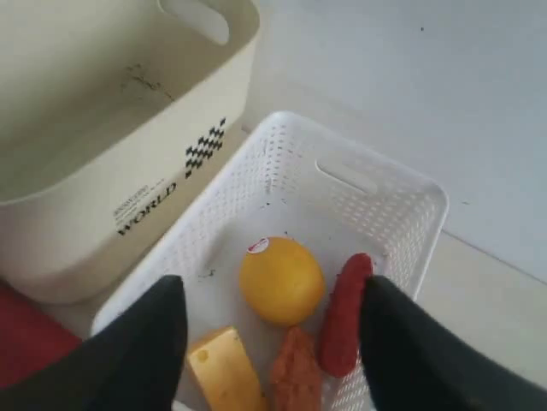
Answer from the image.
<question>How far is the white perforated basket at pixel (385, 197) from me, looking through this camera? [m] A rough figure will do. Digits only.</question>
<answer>0.33</answer>
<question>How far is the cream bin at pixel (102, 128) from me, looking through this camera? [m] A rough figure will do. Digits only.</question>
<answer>0.40</answer>
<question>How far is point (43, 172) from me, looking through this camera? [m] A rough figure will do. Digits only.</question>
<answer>0.36</answer>
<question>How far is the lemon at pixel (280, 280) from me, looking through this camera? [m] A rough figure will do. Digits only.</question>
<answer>0.28</answer>
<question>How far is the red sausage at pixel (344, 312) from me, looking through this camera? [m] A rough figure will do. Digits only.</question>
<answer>0.29</answer>
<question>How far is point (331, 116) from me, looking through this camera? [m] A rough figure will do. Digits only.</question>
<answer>0.36</answer>
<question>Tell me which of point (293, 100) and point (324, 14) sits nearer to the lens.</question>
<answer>point (324, 14)</answer>
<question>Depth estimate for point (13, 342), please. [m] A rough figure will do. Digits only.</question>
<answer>0.28</answer>
